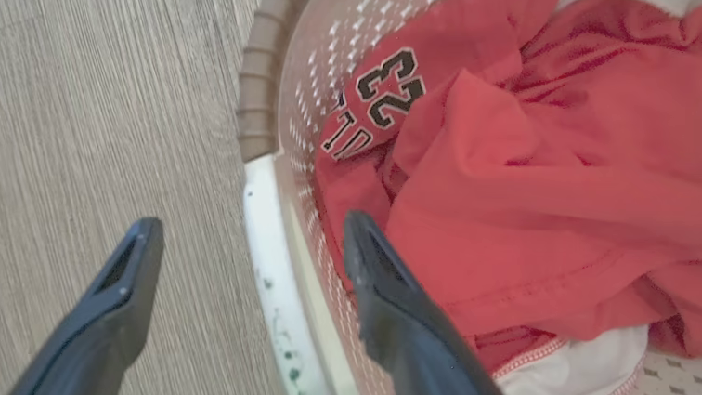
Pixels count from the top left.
foreground pick, the spot at (102, 248) vs the spot at (637, 219): The spot at (637, 219)
more distant of the spot at (607, 305) / the spot at (156, 369): The spot at (156, 369)
the spot at (601, 82) z distance from camera: 234 mm
camera range to the spot at (375, 191): 230 mm
the spot at (102, 248) → the spot at (637, 219) length: 282 mm
